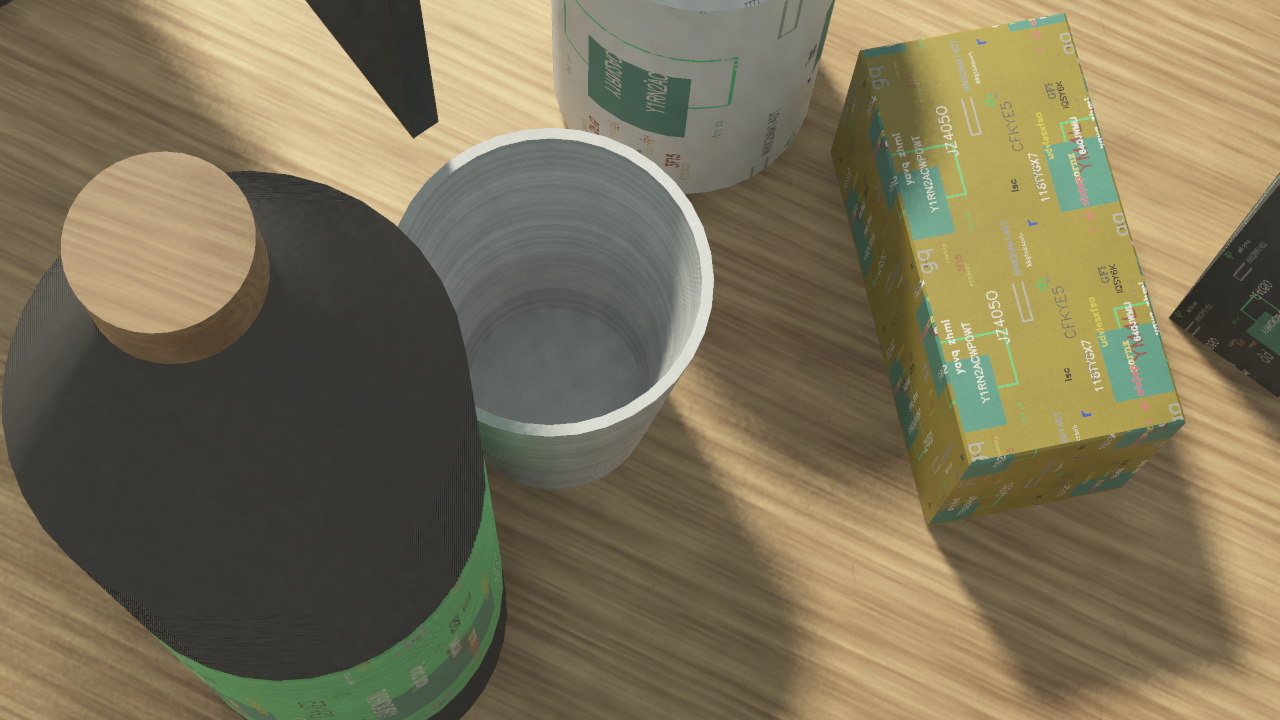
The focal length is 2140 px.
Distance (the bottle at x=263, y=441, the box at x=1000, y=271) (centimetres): 28
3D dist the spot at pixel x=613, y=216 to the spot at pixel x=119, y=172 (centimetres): 27
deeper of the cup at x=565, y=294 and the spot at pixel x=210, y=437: cup at x=565, y=294
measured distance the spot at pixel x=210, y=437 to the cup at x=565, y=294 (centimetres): 29
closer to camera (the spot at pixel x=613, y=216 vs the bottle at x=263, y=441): bottle at x=263, y=441
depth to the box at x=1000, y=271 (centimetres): 59
